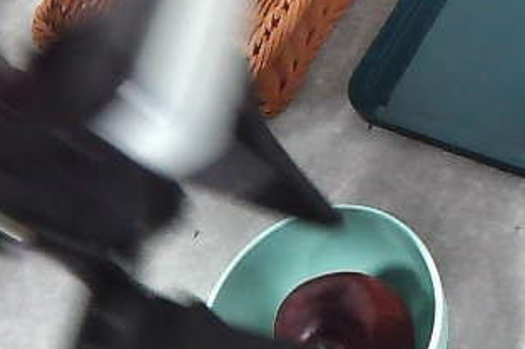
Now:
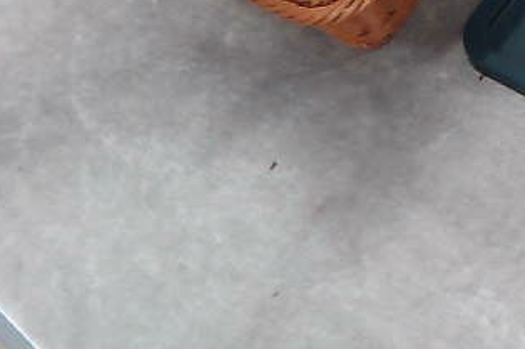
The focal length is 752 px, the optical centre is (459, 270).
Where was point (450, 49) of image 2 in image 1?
[340, 106]
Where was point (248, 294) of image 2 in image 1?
out of view
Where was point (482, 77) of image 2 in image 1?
[371, 127]
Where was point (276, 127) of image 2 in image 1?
[195, 199]
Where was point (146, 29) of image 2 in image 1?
hidden
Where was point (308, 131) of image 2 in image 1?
[224, 198]
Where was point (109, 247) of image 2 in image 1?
[58, 332]
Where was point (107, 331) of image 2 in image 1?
out of view
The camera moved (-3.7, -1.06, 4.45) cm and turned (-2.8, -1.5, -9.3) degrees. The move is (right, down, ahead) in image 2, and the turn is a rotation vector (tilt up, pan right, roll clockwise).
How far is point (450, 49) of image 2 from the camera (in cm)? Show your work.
Same point in image 1: (340, 106)
Lens distortion: small
With the camera's turn undone = (340, 106) rotated by (2.8, 1.5, 9.3) degrees = (390, 52)
Parallax in x = 390 - 450 = -60 px
Pixels from centre = 390 - 459 = -69 px
Depth = (focal length * move right - pixels from centre * move ahead) / parallax = (752 * (-3.7) - (-69) * 4.45) / (-60) = (-2782.4 - (-307.05)) / (-60) = -2475.35 / (-60) = 41.3 cm
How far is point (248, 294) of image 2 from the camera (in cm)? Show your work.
Same point in image 1: out of view, so can't triangulate
Depth: about 38.0 cm
